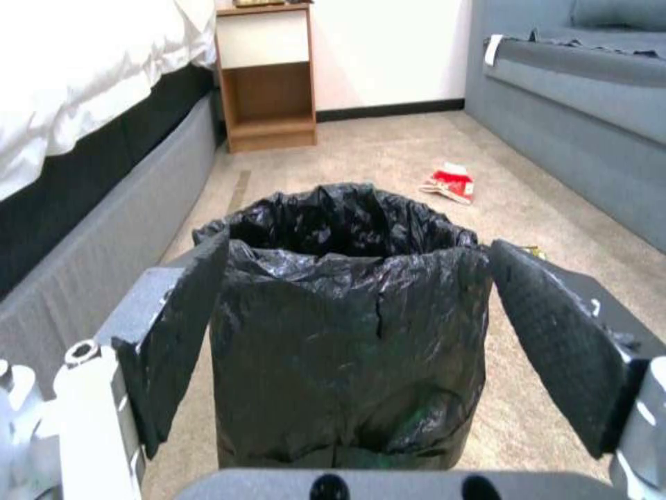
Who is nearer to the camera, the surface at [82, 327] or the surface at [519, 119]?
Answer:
the surface at [82, 327]
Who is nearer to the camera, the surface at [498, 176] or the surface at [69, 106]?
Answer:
the surface at [69, 106]
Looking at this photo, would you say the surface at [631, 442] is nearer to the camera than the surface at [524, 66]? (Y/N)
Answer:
Y
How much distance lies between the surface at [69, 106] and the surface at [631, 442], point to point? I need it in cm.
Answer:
69.8cm
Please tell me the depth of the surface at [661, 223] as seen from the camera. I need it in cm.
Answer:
77.8cm
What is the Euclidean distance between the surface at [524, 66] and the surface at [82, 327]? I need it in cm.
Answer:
143.8cm
